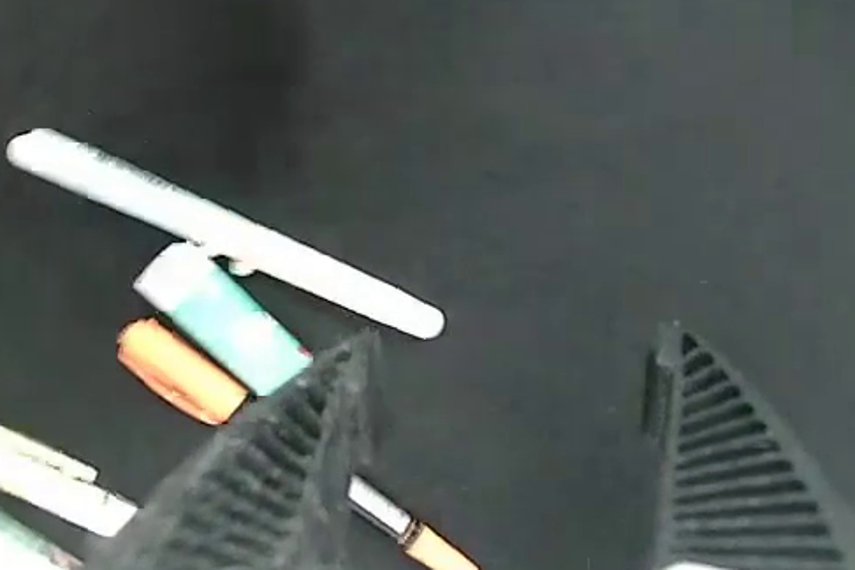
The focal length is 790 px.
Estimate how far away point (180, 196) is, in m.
0.258
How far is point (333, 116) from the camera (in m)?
0.275
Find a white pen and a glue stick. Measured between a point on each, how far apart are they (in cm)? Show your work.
White pen: pixel (224, 234), depth ≈ 26.0 cm
Glue stick: pixel (220, 321), depth ≈ 25.3 cm
Gap across the image ≈ 2.8 cm
Depth gap = 26.0 - 25.3 = 0.7 cm
Distance = √(gap across the image² + depth gap²) = √(2.8² + 0.7²) = 2.9 cm
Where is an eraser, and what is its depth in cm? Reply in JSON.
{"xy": [7, 556], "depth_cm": 22.9}
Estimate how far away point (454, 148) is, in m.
0.287
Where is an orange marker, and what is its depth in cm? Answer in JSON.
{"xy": [182, 375], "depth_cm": 24.7}
